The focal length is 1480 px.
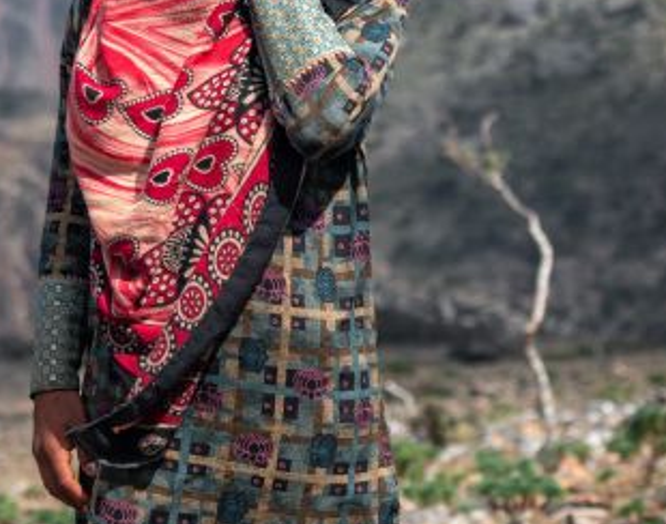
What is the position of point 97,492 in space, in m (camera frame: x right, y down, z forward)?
(-0.35, 0.34, 2.22)

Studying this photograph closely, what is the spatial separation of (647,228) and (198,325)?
38.0 metres

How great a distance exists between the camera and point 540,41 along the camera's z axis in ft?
167

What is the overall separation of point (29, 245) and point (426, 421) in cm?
5076

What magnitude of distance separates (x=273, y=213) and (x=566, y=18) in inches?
2001

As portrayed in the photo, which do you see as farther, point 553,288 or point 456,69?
point 456,69

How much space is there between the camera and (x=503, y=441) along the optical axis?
8.50 metres

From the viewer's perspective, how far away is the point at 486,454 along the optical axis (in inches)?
293

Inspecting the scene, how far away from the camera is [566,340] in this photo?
2697cm

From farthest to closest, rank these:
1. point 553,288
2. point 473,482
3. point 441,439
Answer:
point 553,288
point 441,439
point 473,482

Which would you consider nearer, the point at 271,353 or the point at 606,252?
the point at 271,353

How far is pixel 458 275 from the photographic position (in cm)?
3957

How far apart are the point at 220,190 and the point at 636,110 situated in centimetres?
4335

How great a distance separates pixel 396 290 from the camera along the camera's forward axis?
132ft

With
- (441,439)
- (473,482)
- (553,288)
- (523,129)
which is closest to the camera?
(473,482)

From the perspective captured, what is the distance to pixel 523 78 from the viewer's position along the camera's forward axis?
49.3m

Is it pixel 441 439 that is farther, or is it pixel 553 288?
pixel 553 288

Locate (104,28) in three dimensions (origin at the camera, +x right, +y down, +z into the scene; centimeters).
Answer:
(-35, -36, 224)

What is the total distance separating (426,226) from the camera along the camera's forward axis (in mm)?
42828

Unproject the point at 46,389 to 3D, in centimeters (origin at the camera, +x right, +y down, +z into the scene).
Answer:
(-46, 20, 235)

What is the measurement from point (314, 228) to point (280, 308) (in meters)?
0.13

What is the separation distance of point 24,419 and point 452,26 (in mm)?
41652

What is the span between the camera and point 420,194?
44.7 m
